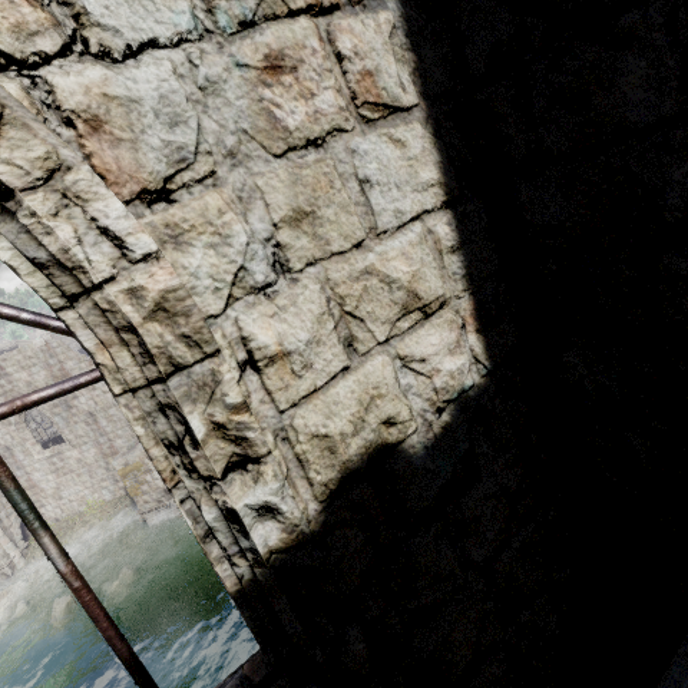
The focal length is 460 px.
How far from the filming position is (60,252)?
4.40 feet

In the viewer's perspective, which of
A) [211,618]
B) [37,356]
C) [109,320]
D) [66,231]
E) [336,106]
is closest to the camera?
[66,231]

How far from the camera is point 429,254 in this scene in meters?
2.02

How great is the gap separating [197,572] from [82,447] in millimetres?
11520

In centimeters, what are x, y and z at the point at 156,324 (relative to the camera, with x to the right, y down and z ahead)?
(-58, -6, 144)

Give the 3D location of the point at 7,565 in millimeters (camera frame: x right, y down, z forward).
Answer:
(-17445, 11562, 24099)

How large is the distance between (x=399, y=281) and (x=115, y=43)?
4.03ft

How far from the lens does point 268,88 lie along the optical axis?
163cm

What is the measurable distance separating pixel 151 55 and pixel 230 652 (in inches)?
693

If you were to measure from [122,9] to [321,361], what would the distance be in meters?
1.26

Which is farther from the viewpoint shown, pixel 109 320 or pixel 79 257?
pixel 109 320

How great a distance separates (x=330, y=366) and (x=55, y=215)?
3.25 ft

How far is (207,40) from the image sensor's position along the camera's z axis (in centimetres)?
153

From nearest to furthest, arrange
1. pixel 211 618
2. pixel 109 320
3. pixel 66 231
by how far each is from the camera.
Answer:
pixel 66 231
pixel 109 320
pixel 211 618

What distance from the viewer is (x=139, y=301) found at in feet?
4.63

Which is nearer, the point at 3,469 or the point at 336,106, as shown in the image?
the point at 3,469

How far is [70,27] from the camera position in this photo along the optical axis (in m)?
1.34

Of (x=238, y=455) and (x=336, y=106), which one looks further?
(x=336, y=106)

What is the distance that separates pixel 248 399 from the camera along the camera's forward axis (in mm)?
1607

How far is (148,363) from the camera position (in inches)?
57.3

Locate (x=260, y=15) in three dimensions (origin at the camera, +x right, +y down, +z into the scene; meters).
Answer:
(-0.29, -1.13, 1.62)

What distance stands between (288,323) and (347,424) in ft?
1.55

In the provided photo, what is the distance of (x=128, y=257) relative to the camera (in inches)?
54.0
